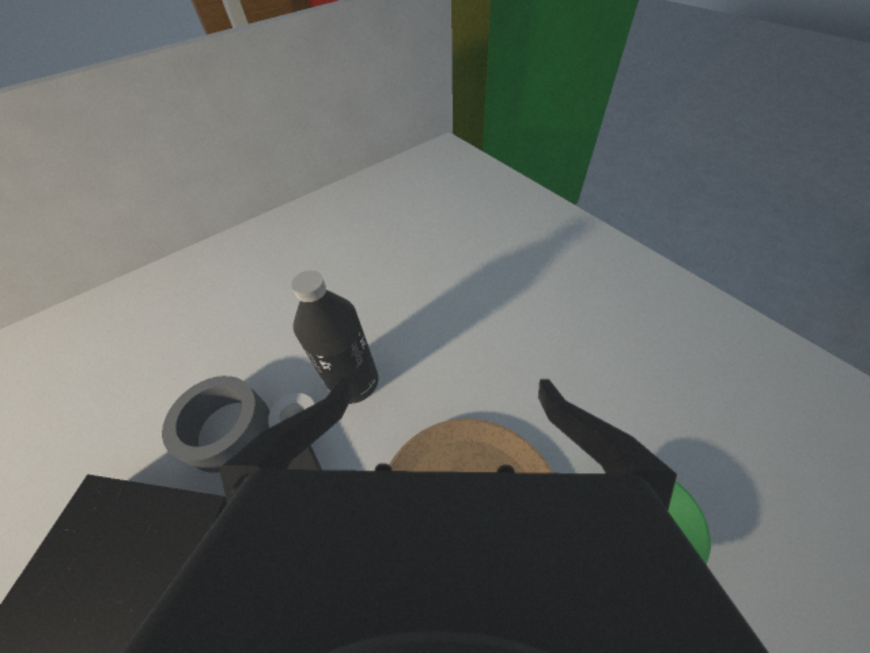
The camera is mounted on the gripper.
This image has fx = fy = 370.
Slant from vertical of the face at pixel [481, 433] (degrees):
63
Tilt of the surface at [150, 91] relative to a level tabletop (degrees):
90
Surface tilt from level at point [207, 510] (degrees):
0
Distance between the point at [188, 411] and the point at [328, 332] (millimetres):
234
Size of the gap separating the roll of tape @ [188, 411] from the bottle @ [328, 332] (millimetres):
81
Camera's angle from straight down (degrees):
36
